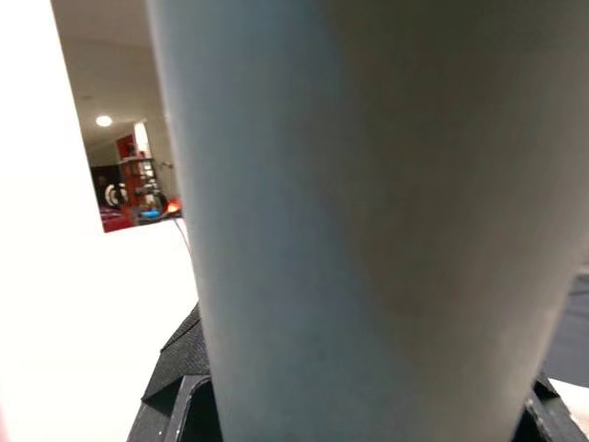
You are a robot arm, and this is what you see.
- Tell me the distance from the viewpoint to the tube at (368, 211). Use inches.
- Estimated at 2.0 inches.
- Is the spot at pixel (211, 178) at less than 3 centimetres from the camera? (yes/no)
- No
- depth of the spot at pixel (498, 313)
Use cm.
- It's about 5.5 centimetres away.
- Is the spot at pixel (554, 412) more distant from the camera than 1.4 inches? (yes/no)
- Yes
